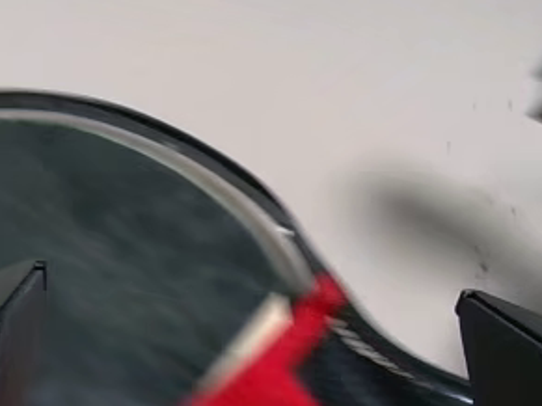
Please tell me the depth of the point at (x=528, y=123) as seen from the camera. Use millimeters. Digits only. 460
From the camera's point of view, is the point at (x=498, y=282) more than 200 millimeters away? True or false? True.
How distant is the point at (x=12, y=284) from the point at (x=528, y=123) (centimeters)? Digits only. 40.4
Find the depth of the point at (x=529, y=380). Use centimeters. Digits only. 10.6
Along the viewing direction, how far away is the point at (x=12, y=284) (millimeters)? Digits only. 109
